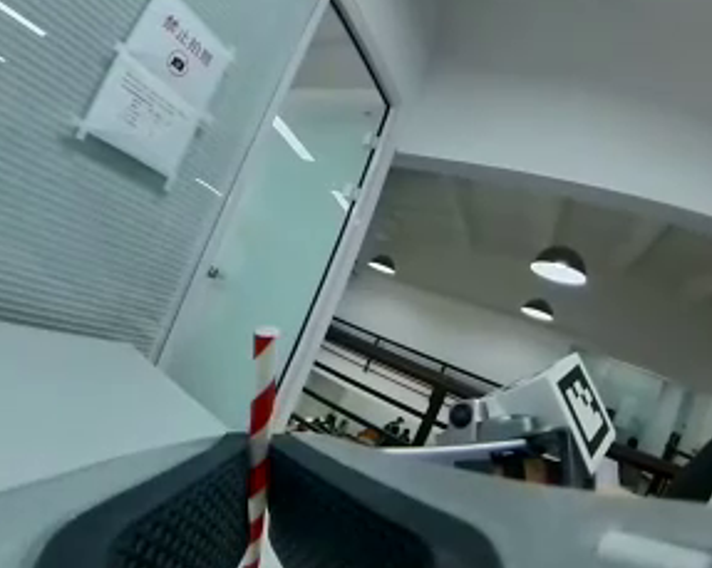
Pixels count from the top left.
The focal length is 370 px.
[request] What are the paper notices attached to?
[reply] The ribbed glass panel next to the door.
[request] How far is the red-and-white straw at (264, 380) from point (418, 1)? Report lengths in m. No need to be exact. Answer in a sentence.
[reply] I'd say 2.7 meters.
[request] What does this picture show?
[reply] It shows a gripper holding a striped straw in an indoor space with glass partitions and hanging lamps.
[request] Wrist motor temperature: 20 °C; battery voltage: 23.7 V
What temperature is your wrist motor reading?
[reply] 20 °C
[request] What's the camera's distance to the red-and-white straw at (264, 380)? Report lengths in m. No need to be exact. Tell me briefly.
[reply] Estimated at 0.1 meters.
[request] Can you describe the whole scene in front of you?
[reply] I see a tilted view of an indoor space, with a red-and-white striped straw held upright between my dark gripper fingers. Behind it are a frosted glass door, a ribbed glass panel with paper notices taped to it, and white surfaces. To the right there are dark dome-shaped ceiling lamps, dark railings and a white panel with a black-and-white square marker.
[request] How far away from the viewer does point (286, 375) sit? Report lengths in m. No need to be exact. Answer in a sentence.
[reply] It's about 2.0 meters away.
